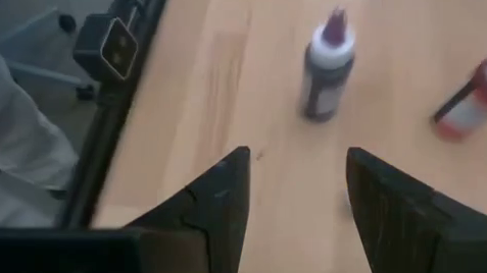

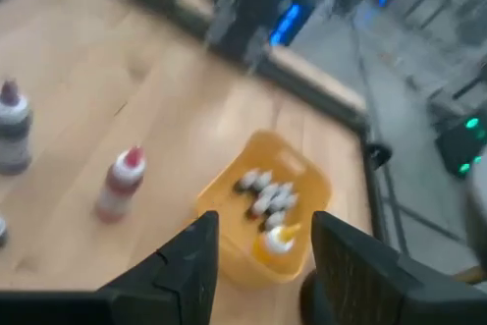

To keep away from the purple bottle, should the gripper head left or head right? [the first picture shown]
left
